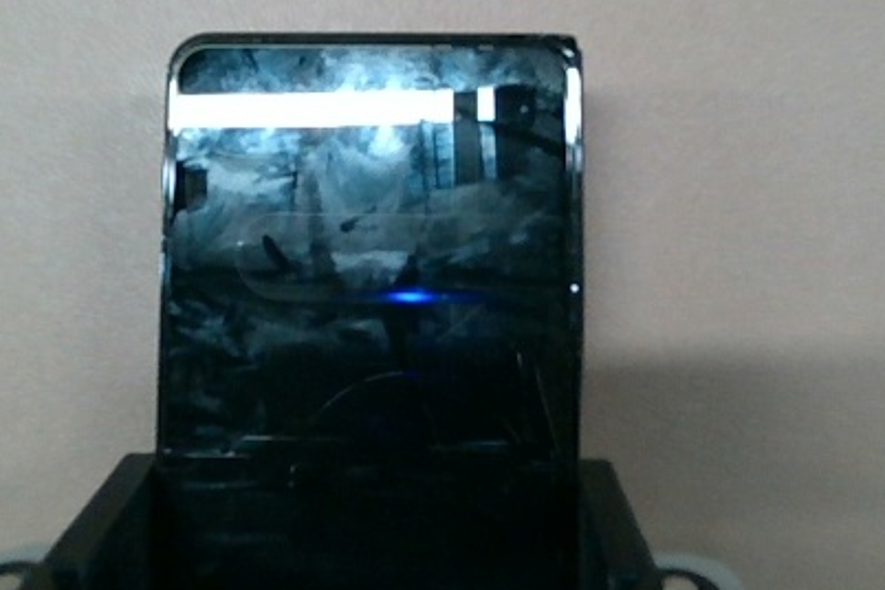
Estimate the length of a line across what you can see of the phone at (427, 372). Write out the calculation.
Actual span ≈ 6.9 cm
Edge pixels: (162, 369), (580, 374)
Span in the image = √((580 − 162)² + (374 − 369)²) = 418 px
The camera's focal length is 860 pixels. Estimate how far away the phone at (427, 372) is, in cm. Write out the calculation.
Distance = focal length × actual span ÷ span in the image = 860 × 6.9 ÷ 418 = 14.2 cm
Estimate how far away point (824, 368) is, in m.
0.176
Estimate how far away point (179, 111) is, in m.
0.143
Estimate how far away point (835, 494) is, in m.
0.174
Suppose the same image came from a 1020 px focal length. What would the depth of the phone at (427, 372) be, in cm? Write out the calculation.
Distance = focal length × actual span ÷ span in the image = 1020 × 6.9 ÷ 418 = 16.8 cm
